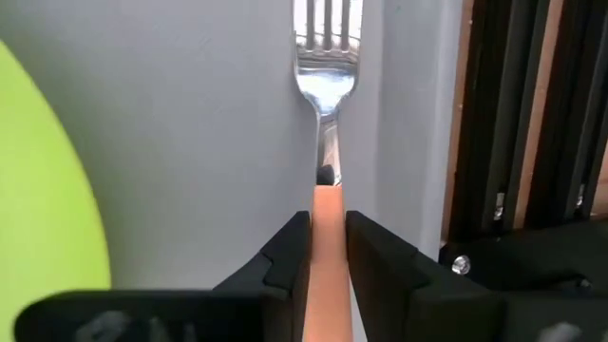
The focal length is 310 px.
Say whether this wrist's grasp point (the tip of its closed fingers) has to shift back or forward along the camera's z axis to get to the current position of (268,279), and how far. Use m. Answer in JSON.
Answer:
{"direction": "back", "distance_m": 0.050}

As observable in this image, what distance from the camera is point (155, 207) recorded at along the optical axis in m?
0.115

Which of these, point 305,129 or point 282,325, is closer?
point 282,325

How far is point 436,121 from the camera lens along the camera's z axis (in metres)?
0.121

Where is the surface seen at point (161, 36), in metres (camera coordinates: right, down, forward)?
(-0.049, -0.046, 0.105)

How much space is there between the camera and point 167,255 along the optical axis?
0.119 m

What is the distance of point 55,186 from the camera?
0.090m

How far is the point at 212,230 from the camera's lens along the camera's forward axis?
121 millimetres

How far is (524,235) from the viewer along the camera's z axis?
14.4cm

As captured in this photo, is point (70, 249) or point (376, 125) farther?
point (376, 125)

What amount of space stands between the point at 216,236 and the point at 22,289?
6.2 centimetres

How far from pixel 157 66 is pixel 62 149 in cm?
4.0

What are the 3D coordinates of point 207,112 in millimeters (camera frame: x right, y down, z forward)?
(-35, -21, 113)

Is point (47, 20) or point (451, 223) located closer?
point (47, 20)

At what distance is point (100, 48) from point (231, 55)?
0.043 meters

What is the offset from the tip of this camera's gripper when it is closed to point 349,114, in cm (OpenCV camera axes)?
(0.8, -4.1, 1.4)

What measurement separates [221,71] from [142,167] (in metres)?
0.046

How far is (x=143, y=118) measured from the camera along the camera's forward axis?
0.108 metres

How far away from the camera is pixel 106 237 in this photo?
11.2cm

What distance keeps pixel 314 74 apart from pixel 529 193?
12.2cm

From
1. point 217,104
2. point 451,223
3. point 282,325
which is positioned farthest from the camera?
point 451,223

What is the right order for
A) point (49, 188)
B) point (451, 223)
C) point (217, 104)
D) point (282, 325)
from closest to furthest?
point (282, 325)
point (49, 188)
point (217, 104)
point (451, 223)

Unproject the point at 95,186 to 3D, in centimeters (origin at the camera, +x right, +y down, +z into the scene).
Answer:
(-7.4, 0.6, 10.8)

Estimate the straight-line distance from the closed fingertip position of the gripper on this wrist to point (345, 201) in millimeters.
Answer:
23

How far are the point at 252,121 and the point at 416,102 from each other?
0.064 metres

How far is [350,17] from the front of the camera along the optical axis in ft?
0.359

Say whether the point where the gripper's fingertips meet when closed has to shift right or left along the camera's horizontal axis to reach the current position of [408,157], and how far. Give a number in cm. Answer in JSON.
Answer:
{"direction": "right", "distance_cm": 3.3}
